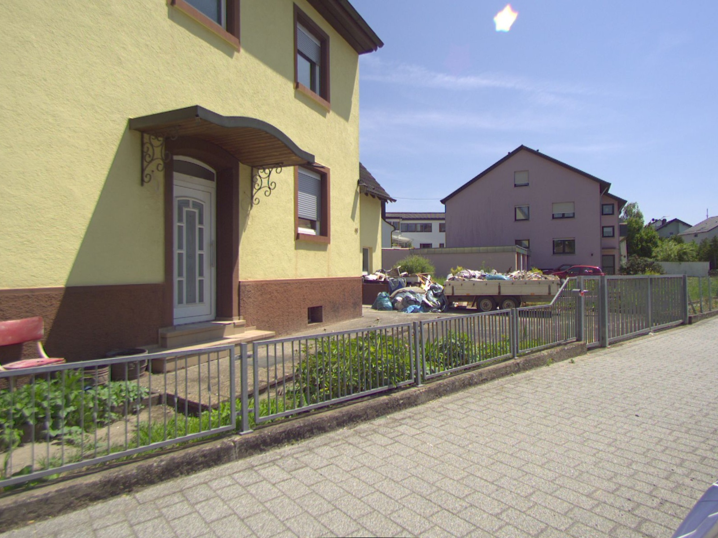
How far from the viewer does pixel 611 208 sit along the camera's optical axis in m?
40.6

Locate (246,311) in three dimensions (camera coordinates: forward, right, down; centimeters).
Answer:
(712, -179, 64)

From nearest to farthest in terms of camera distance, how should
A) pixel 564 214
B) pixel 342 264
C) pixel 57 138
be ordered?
pixel 57 138, pixel 342 264, pixel 564 214

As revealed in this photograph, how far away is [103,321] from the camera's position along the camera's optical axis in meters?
5.02

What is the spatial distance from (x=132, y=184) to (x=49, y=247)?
121 cm

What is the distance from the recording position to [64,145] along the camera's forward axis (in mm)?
4699

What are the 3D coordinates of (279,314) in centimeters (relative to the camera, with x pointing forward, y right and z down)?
(792, -140, 78)

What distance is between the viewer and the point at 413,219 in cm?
7082

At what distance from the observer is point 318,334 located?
320 inches

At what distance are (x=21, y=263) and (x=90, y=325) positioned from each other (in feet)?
2.94

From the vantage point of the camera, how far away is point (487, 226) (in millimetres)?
38849

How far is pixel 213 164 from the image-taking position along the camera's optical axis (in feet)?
22.6

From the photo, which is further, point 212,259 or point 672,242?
point 672,242

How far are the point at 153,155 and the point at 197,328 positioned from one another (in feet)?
7.31

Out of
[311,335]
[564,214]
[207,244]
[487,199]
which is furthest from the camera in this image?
[487,199]

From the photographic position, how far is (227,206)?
697cm

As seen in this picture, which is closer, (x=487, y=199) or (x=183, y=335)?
(x=183, y=335)

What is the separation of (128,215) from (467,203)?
121 feet

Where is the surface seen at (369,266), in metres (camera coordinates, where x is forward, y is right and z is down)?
(18.58, 0.43, -0.09)

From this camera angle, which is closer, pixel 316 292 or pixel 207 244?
pixel 207 244

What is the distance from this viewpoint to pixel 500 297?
571 inches

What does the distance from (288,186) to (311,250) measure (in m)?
1.35

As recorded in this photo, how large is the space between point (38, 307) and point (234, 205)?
308 centimetres
